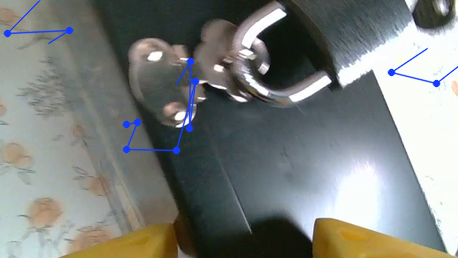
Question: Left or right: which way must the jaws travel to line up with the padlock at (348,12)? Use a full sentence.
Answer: To bring the tool in line with the padlock at (348,12), nudge it right.

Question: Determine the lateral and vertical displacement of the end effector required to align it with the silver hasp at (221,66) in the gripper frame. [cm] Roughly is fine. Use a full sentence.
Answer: In the plane at right angles to the fingers, the tool must move to align with the silver hasp at (221,66) by 1 cm left and 5 cm up.

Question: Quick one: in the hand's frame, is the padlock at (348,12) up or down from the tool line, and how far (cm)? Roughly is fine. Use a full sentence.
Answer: In the wrist camera image, the vertical offset of the padlock at (348,12) from the gripper's pointing line is 6 cm up.

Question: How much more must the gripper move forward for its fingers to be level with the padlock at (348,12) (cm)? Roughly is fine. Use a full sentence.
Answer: Counting only the direction the gripper points, the padlock at (348,12) is ahead of the jaw tips by 2 cm.

